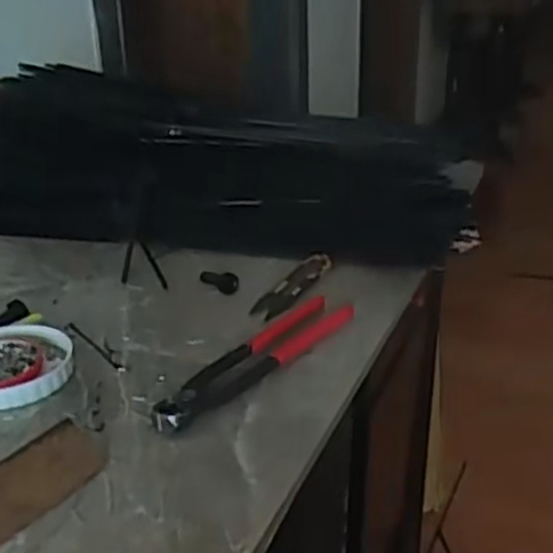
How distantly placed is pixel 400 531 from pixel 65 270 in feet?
2.769

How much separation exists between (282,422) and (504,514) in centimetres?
131.0

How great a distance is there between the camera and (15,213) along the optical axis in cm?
87.3

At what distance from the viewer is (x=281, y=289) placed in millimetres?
682

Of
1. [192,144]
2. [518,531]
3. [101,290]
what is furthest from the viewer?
[518,531]

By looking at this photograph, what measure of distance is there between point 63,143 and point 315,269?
1.305 feet

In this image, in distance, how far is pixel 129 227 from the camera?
2.801 feet

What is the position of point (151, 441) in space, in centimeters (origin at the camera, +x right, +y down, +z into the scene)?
(-7.9, 10.4, 49.2)

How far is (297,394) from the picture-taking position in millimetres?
535

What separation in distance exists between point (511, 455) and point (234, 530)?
1.367 metres

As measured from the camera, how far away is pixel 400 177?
796 mm

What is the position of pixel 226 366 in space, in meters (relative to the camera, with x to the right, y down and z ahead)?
(-0.035, 0.063, 0.550)

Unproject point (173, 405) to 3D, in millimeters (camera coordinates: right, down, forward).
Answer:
(-68, 84, 509)

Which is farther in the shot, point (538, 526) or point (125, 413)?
point (538, 526)

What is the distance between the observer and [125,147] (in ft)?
2.986

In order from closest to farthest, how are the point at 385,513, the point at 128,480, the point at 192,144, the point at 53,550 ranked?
the point at 53,550
the point at 128,480
the point at 192,144
the point at 385,513

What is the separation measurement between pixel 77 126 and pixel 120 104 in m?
0.066

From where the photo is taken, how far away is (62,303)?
67.7 cm

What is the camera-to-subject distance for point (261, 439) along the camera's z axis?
1.590 feet

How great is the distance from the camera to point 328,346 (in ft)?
1.945

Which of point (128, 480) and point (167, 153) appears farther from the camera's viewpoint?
point (167, 153)

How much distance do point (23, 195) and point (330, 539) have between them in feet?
1.760

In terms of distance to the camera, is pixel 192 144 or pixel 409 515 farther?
pixel 409 515
